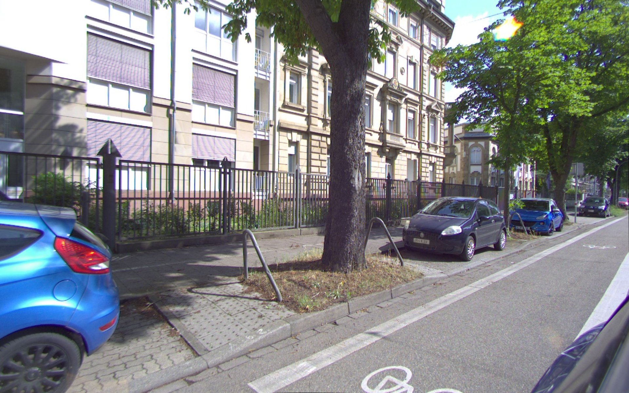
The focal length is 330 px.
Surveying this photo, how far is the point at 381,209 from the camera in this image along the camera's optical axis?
46.3 feet

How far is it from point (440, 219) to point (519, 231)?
6668 mm

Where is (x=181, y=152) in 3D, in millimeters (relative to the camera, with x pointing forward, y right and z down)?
(13721, -5416, -1647)

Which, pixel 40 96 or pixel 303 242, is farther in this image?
pixel 40 96

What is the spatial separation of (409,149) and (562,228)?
12.4 metres

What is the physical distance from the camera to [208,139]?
1456 centimetres

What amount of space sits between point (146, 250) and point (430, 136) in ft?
85.3

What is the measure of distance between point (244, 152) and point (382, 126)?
37.5 feet

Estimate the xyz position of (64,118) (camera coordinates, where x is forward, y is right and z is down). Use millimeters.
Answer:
(11026, -8341, -2438)

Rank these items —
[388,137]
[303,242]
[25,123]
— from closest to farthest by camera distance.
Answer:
[303,242] < [25,123] < [388,137]

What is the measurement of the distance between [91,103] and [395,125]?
63.5ft

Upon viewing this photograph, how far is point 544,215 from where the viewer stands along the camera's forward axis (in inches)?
514

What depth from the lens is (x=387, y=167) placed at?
2419 cm

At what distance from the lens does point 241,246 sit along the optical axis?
8061 mm

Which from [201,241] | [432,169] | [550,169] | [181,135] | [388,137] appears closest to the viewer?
[201,241]

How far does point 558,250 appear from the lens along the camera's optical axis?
30.7 feet

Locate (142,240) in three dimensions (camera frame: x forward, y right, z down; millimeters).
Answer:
(7368, -3793, 1037)

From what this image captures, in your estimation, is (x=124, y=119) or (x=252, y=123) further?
(x=252, y=123)

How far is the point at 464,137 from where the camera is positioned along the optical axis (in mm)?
38179

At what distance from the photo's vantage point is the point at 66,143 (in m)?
11.1

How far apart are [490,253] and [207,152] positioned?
455 inches

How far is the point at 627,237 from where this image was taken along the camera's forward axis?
12098mm

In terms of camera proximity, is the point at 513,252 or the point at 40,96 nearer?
the point at 513,252
